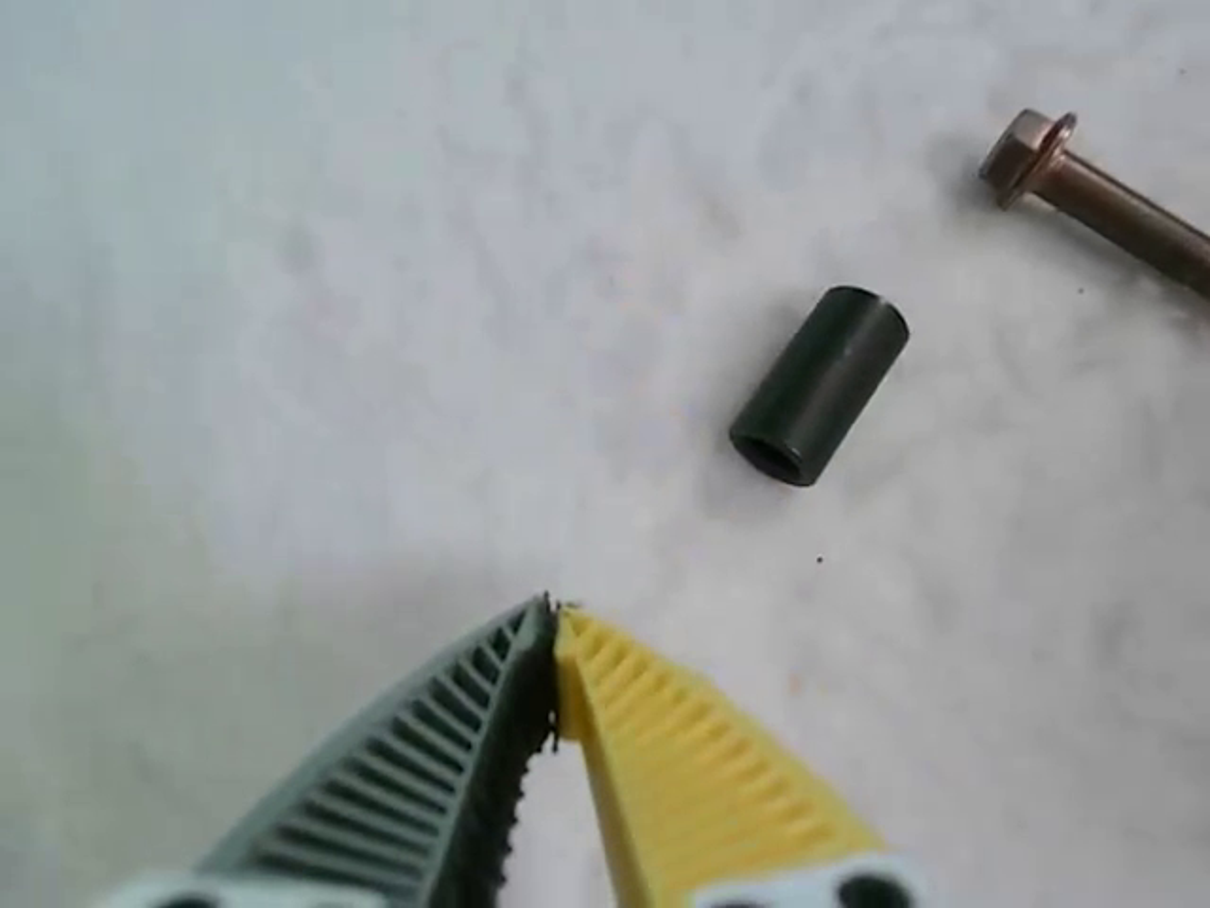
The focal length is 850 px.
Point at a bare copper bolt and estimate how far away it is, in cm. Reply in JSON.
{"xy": [1106, 190], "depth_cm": 17.3}
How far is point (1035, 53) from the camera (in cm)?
19.7
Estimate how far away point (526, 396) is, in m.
0.17
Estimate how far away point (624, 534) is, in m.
0.16
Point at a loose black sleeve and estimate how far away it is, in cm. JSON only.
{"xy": [819, 384], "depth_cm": 15.5}
